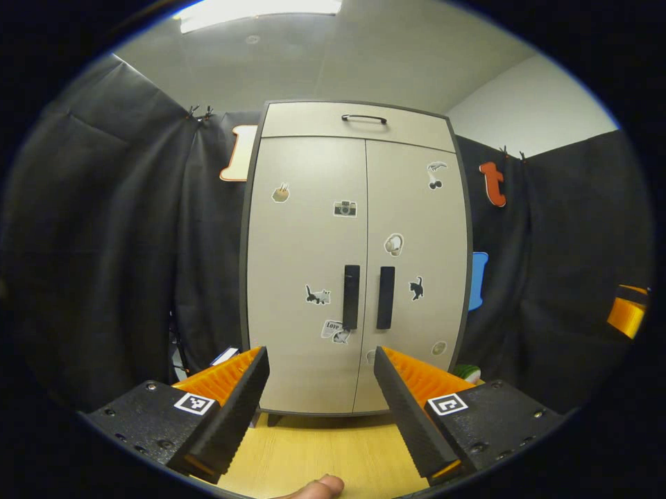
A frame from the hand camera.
### What depth does the camera see the spot at pixel (271, 174) at, in cm? Leave out the unit.
44

### Range to the spot at pixel (429, 136), in cm? Leave out the unit.
48

### The spot at pixel (424, 400): more than 4.9 cm from the lens or not?
Yes

### I need to know which of the spot at pixel (386, 353) and the spot at pixel (375, 181) is farther from the camera.
spot at pixel (375, 181)

### Give me the range from the camera to the spot at pixel (205, 276). Measure in cm. Leave out the unit.
76

### Find the distance between the spot at pixel (220, 343) and the camera. Measure in cm. Leave out the unit.
77

